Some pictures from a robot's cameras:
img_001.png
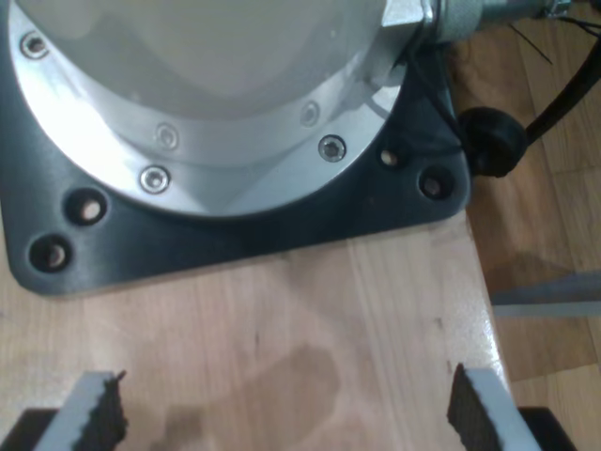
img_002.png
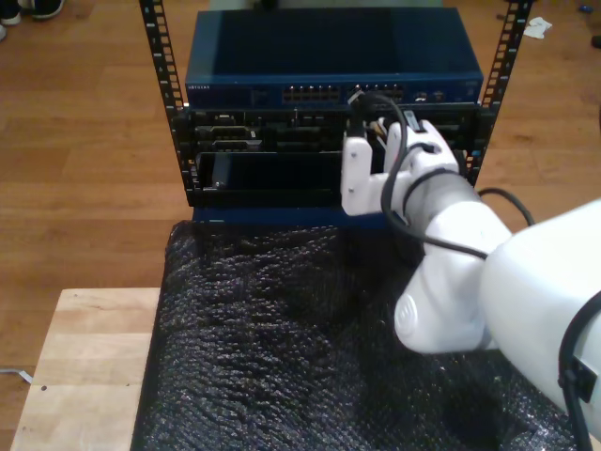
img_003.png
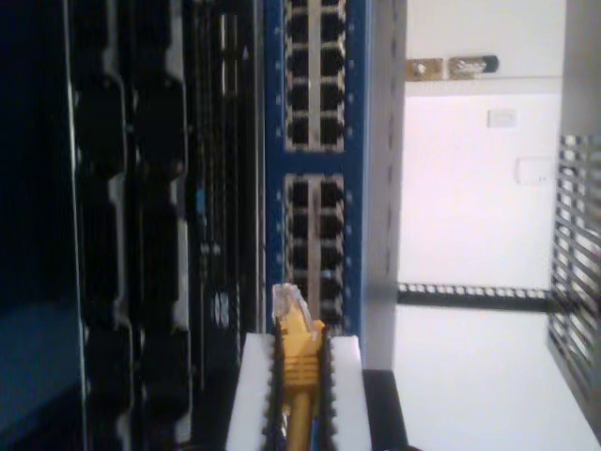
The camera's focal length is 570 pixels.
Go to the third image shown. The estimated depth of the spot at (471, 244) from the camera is 203cm.
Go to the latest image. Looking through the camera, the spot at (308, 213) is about 25cm away.
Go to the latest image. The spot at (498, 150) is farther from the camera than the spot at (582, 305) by 171cm.
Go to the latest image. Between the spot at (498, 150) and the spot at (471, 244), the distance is 41cm.
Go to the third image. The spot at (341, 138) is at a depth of 24cm.
